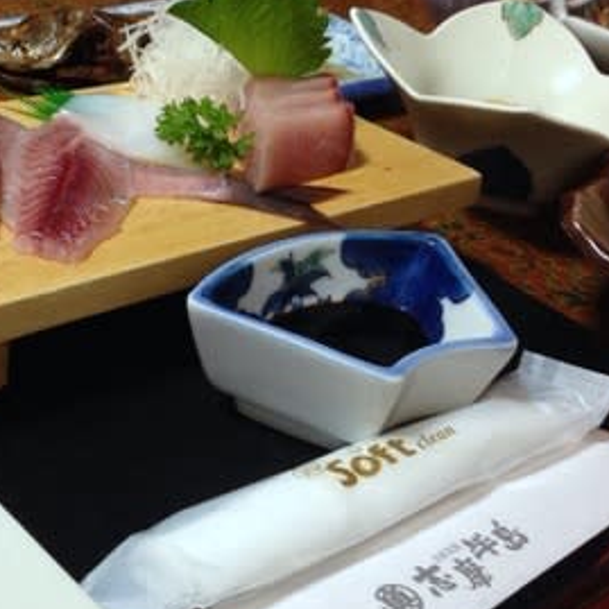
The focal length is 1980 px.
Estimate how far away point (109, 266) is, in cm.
62.4
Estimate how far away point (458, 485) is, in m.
0.58
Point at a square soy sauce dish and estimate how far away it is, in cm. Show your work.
Position in the image: (347, 331)
Edge pixels: (193, 333), (512, 331)
Size in the image = sqrt((512 - 193)^2 + (333 - 331)^2) = 319 px
Real size ≈ 10.0 cm
Distance from the camera = focal length * real size / size in the image = 1980 * 10.0 / 319 = 62.1 cm
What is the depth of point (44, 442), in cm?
60.2
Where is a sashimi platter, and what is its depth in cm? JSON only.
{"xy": [55, 173], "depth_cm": 63.4}
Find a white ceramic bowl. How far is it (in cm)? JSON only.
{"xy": [519, 96], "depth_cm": 80.3}
